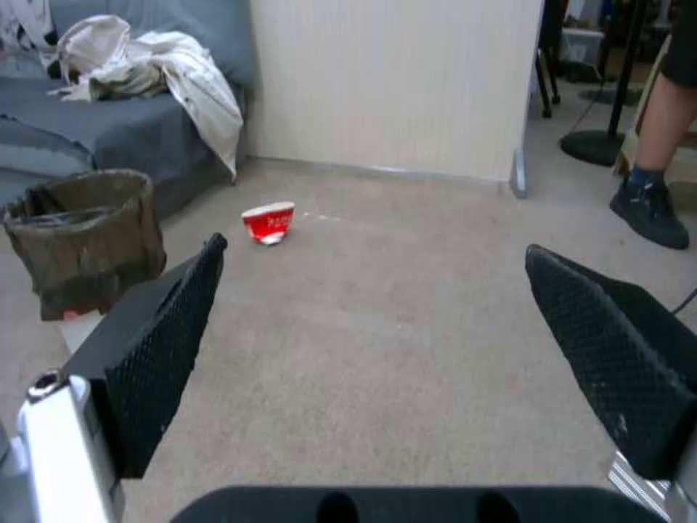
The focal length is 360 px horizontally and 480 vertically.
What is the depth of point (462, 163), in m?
1.430
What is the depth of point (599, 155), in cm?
154.6
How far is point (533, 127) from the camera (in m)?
1.988
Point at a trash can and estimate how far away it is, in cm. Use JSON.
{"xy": [86, 236], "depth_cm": 59.8}
